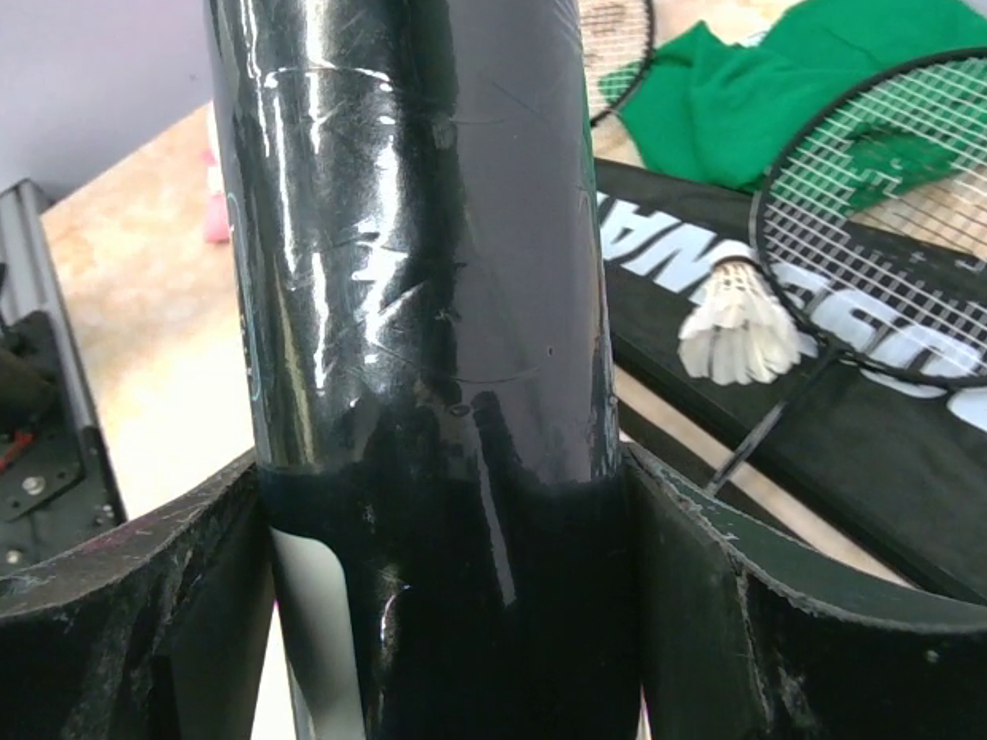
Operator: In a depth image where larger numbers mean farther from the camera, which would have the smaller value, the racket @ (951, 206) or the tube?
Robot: the tube
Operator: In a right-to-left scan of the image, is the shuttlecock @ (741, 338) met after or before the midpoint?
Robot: before
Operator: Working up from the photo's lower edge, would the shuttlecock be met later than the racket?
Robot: no
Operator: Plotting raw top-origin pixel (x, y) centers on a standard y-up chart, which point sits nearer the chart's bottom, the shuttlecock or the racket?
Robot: the racket
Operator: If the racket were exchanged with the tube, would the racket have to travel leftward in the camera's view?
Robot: yes
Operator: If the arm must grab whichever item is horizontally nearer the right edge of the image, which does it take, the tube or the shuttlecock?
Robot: the shuttlecock
